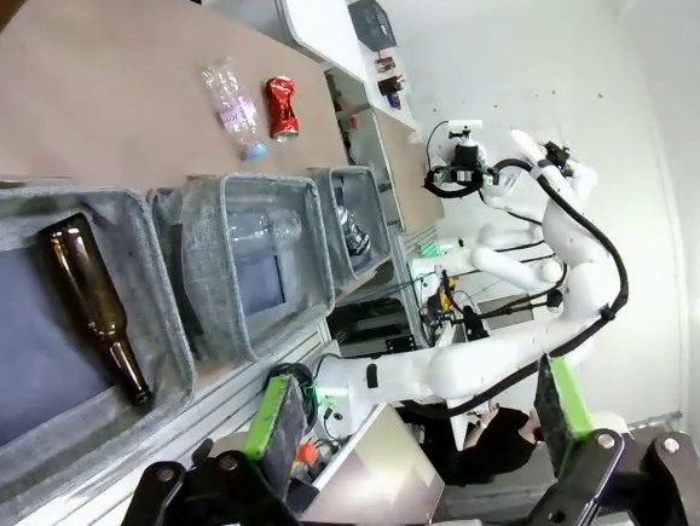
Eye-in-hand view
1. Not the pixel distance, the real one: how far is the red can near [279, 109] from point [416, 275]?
1383 millimeters
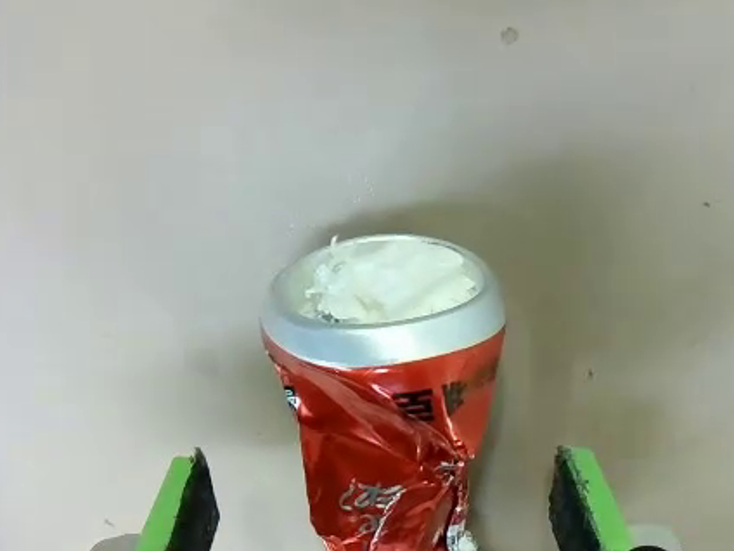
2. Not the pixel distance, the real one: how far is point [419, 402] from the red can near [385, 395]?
7 millimeters
